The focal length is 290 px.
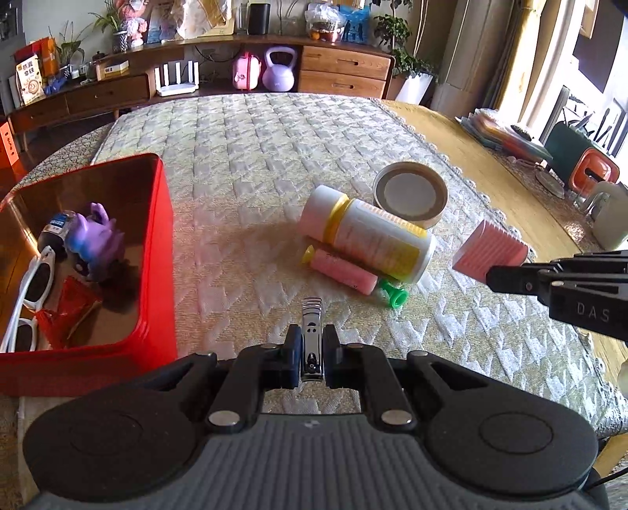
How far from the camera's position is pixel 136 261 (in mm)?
215

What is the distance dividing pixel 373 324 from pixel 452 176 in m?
0.29

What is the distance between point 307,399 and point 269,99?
0.51 meters

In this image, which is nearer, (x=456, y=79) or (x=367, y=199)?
(x=367, y=199)

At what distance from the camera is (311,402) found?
0.17m

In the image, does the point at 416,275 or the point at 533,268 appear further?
the point at 416,275

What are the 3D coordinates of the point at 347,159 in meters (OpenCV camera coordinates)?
(0.047, -0.130, 0.360)

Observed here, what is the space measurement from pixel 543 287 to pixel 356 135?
363mm

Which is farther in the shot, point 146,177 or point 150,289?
point 146,177

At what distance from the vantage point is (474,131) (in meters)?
0.54

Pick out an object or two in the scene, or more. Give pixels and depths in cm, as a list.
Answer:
- quilted cloth (254, 149): 35.2 cm

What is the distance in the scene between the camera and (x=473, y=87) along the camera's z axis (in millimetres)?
1351

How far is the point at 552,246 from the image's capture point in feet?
1.04

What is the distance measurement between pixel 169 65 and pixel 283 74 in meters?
0.68

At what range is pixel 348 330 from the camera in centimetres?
20.2

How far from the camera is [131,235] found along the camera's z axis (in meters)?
0.23

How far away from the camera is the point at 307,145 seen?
373 millimetres

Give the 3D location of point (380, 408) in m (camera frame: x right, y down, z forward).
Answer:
(0.016, 0.035, 0.062)
